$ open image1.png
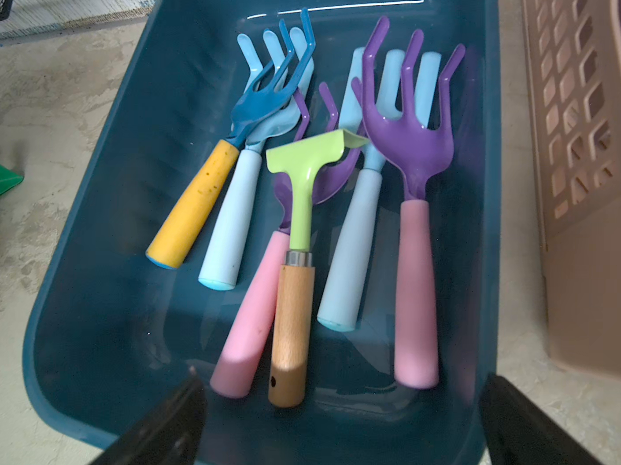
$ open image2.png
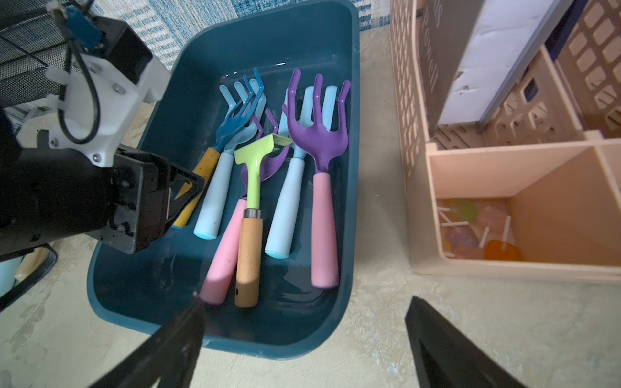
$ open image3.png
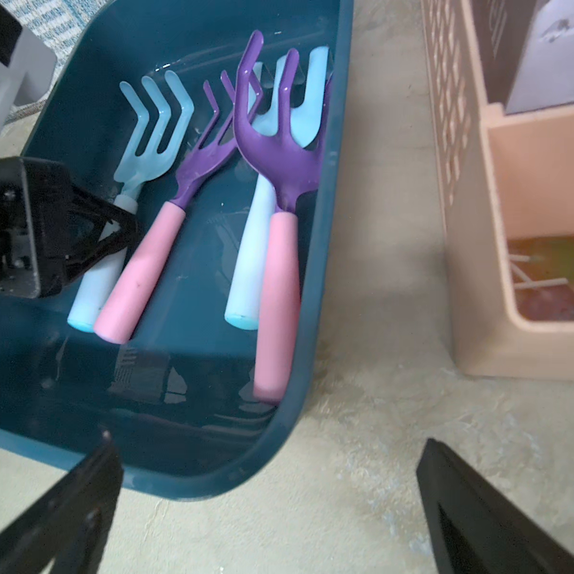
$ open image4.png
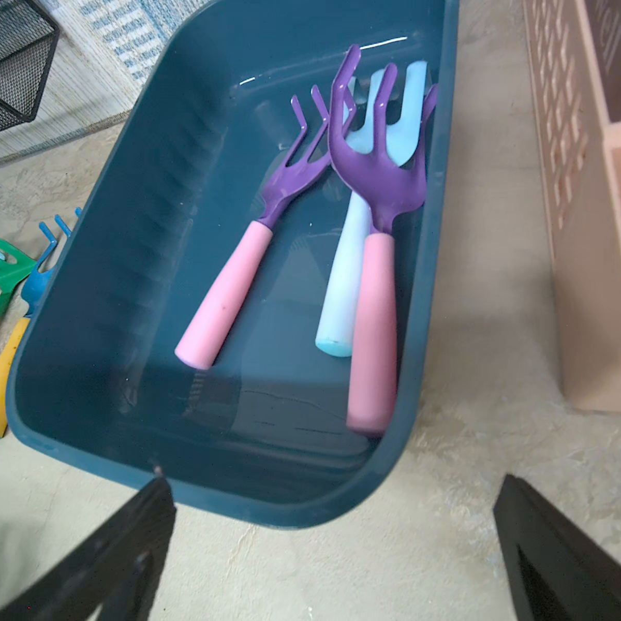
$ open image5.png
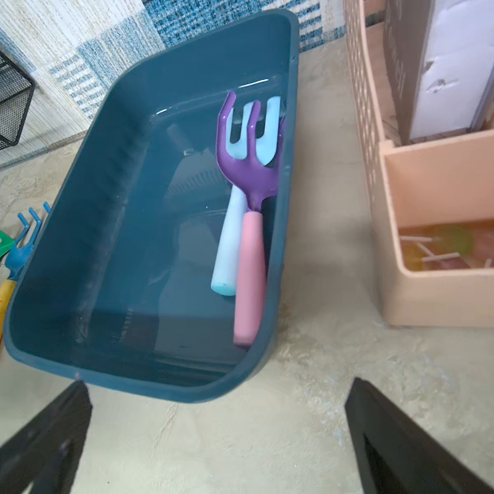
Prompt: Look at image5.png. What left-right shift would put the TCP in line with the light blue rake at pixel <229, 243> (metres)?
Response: Roughly 0.006 meters to the right for the light blue rake at pixel <229, 243>.

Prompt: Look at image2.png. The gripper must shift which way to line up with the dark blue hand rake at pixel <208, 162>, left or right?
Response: It's left for the dark blue hand rake at pixel <208, 162>.

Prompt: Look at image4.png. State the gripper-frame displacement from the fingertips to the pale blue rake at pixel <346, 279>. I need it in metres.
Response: 0.004 meters to the right, 0.008 meters up and 0.134 meters forward in the gripper frame.

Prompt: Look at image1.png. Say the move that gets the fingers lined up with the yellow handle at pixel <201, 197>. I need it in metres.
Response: I'd say 0.115 meters to the left and 0.006 meters up.

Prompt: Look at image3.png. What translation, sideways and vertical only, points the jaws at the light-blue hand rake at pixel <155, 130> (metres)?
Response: Approximately 0.114 meters to the left and 0.074 meters up.

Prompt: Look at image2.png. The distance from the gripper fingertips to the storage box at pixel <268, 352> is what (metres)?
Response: The storage box at pixel <268, 352> is 0.069 meters away.

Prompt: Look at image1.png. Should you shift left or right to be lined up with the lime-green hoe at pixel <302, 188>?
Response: Left.

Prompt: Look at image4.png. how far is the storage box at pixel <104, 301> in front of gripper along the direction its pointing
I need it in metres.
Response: The storage box at pixel <104, 301> is 0.162 meters ahead.

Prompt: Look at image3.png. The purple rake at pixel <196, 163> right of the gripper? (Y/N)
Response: N.

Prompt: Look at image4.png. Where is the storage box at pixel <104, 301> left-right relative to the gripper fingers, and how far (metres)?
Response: 0.169 meters to the left, approximately.

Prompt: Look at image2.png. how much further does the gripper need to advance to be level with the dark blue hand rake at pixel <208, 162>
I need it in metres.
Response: It's 0.208 meters.

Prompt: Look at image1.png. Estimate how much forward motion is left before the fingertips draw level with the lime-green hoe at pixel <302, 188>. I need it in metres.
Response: 0.124 meters along the approach axis.

